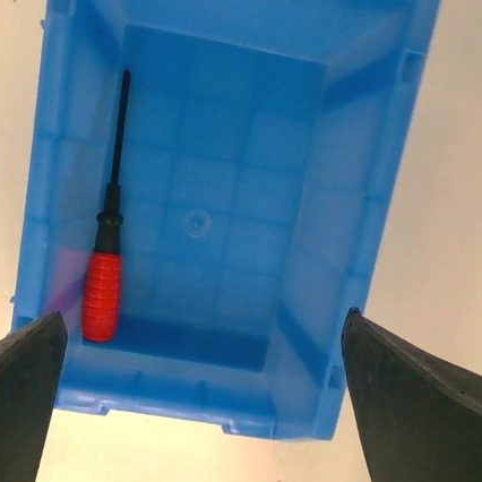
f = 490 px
With the gripper as reference, the screwdriver @ column 104, row 266 sits to the left.
The along-axis distance from the fingertips to the screwdriver @ column 104, row 266 works out to 11 cm.
